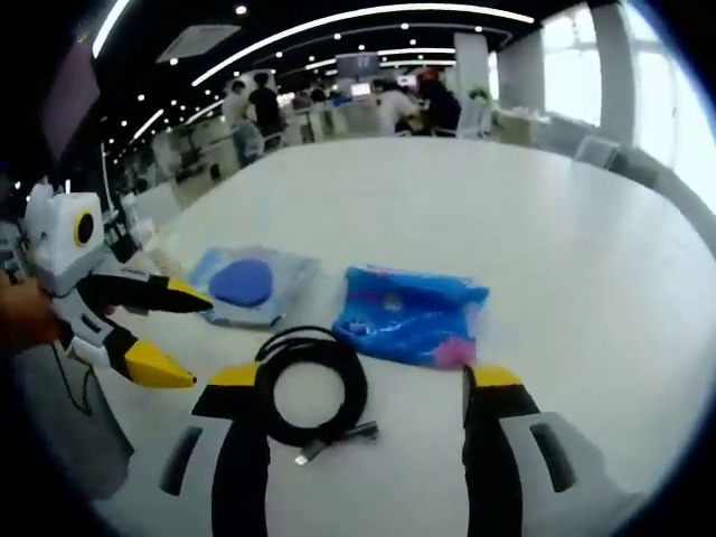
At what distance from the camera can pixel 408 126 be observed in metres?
2.008

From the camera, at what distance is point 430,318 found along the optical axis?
205mm

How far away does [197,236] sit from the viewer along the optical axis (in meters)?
0.451

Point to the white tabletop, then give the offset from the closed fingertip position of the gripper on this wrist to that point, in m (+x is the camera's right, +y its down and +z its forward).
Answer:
[536, 224], offset (0.281, -0.123, 0.190)

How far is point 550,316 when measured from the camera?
191 mm

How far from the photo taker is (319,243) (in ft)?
1.144

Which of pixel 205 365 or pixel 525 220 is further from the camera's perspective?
pixel 525 220

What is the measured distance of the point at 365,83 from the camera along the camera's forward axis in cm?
252.3

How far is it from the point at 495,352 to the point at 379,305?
0.119 m

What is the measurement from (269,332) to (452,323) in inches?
7.26

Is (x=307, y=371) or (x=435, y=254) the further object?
(x=435, y=254)

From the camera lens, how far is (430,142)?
2.610 feet

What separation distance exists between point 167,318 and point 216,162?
511.4cm

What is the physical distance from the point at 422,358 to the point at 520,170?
0.614 metres

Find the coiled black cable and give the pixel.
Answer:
[311, 392]

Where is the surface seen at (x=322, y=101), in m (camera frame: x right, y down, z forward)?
(-0.656, -2.708, 3.233)

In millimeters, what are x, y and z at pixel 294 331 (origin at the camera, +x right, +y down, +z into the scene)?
(-68, 68, 226)

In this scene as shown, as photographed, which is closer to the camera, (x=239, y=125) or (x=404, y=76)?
(x=239, y=125)

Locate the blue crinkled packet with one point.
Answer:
(411,314)

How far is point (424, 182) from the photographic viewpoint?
0.479 metres
